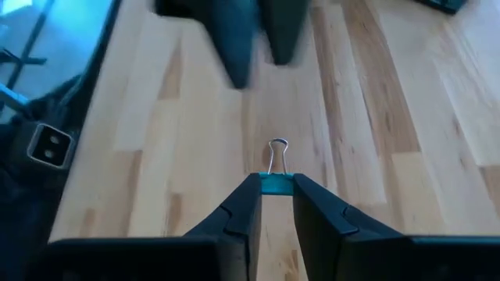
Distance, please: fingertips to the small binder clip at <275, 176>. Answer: 0.4cm
